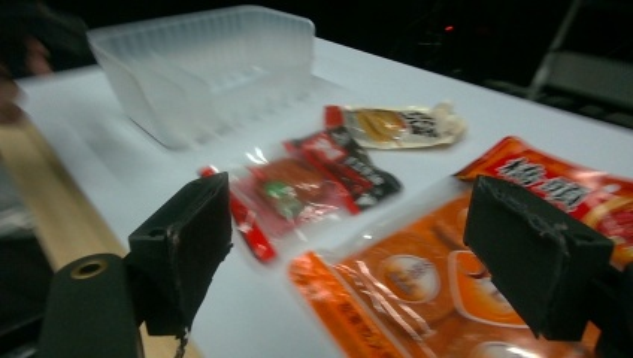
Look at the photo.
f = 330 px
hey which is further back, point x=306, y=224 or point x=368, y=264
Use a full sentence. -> From the camera's viewpoint, the farther of point x=306, y=224 and point x=368, y=264 is point x=306, y=224.
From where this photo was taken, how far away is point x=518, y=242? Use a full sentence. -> The camera's distance to point x=518, y=242 comes out to 7.5 cm.
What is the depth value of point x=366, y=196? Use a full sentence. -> The distance between the lens and point x=366, y=196 is 27.5 cm.
